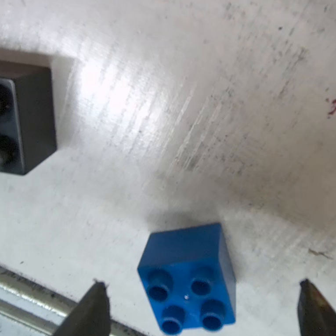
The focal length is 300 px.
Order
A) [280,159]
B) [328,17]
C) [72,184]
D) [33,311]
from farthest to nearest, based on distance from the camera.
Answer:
[33,311] > [72,184] > [280,159] > [328,17]

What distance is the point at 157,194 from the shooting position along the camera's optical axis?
0.123 meters

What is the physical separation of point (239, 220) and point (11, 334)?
13.2 cm

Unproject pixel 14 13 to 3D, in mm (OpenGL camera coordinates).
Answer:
(-52, 50, -104)

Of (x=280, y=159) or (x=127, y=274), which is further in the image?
(x=127, y=274)

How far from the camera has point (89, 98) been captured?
0.111 m

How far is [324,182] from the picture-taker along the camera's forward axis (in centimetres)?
10.8

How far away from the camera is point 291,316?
138mm

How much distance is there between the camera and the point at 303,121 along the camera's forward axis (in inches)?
3.92

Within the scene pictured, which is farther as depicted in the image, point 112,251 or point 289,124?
point 112,251

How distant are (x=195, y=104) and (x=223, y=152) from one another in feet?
0.066

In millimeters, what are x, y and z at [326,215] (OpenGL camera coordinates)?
(64, -17, -113)

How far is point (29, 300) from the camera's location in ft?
0.519

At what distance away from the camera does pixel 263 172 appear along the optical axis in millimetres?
111

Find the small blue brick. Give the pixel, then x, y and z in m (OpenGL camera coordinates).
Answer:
(189, 278), at (0.009, -0.037, -0.113)

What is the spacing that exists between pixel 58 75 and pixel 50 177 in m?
0.040

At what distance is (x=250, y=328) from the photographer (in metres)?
0.145
